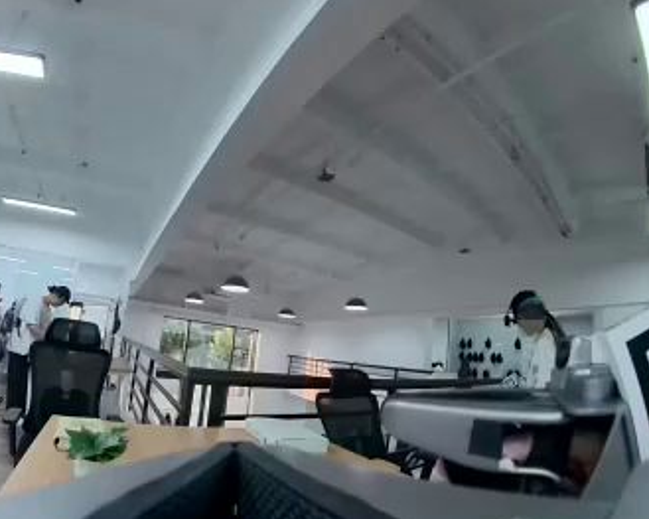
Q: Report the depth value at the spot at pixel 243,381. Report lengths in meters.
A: 1.380
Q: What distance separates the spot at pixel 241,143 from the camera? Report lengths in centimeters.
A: 144.1
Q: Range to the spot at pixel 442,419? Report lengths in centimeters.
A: 14.2
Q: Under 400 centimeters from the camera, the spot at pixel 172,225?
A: yes
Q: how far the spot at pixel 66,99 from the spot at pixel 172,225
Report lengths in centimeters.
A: 222.2
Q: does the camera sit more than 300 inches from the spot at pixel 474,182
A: no
